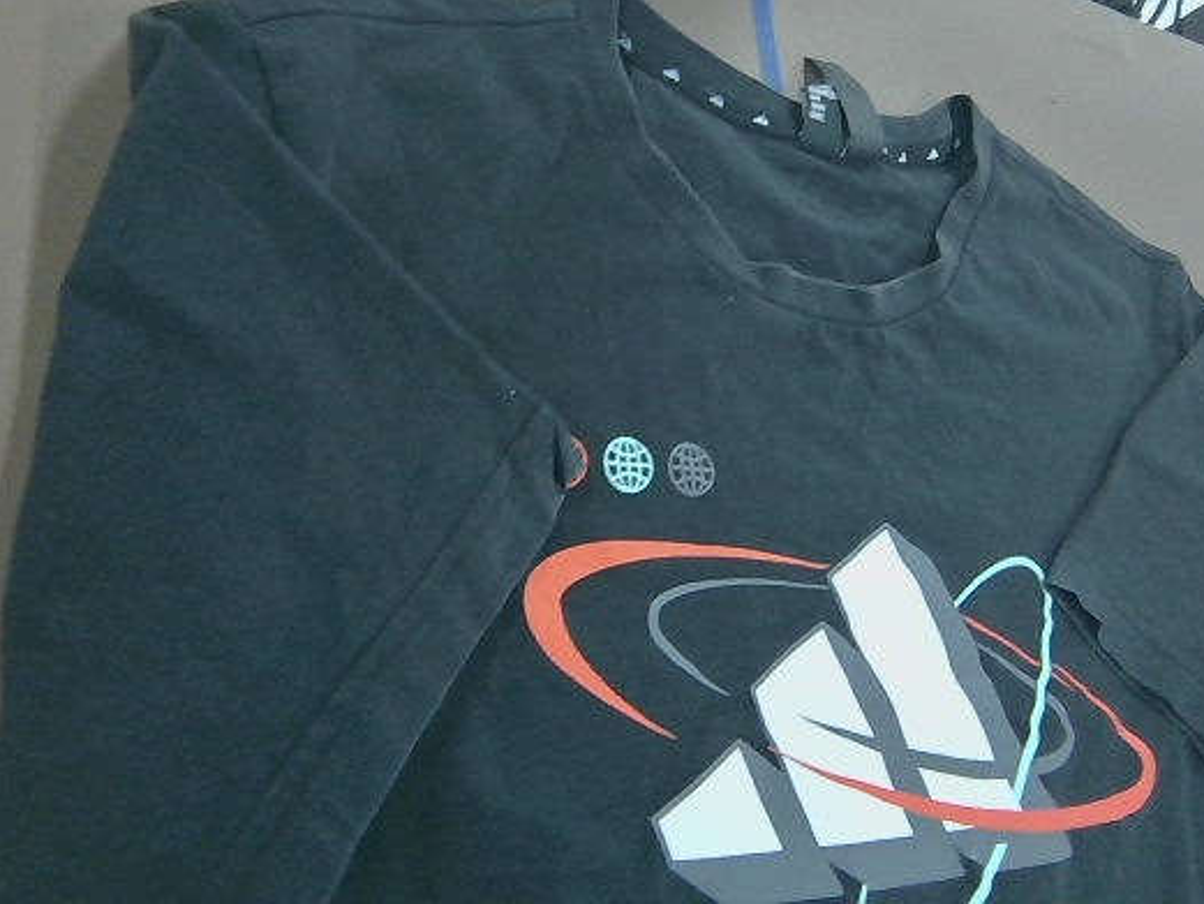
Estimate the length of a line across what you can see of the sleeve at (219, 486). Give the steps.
Physical span ≈ 12.9 cm
Endpoints: (36, 452), (538, 545)
Apparent span = √((538 − 36)² + (545 − 452)²) = 511 px
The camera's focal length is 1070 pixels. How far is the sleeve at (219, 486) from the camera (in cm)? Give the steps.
Distance = focal length × physical span / apparent span = 1070 × 12.9 / 511 = 27.0 cm
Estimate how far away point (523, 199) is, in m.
0.345
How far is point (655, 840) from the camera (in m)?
0.298
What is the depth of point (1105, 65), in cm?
58.3
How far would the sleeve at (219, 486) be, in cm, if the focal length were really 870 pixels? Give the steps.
Distance = focal length × physical span / apparent span = 870 × 12.9 / 511 = 22.0 cm
